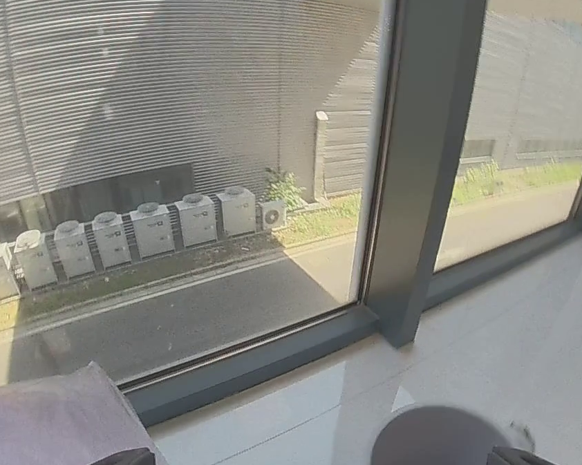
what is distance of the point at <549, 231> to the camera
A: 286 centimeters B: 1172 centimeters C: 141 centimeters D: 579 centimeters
C: 141 centimeters
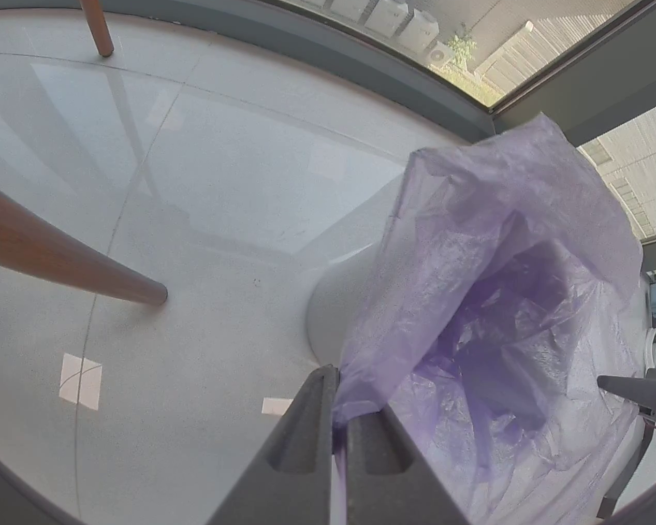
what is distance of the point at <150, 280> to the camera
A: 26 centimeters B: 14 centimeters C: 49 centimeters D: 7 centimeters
A: 26 centimeters
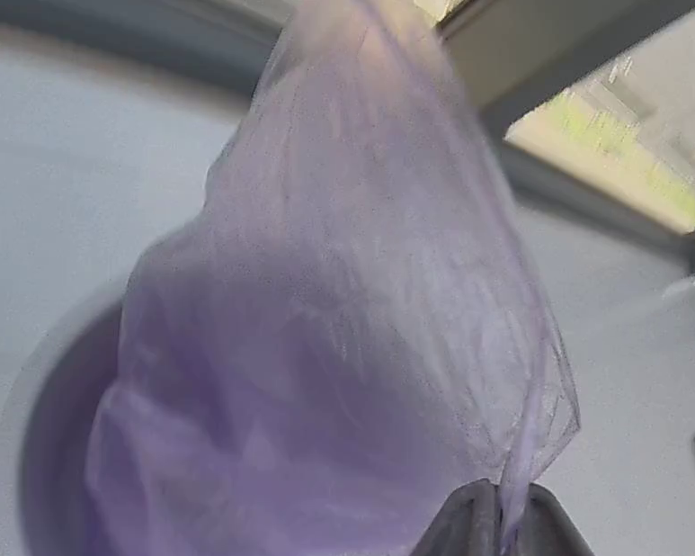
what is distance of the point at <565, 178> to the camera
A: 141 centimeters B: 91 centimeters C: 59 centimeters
B: 91 centimeters
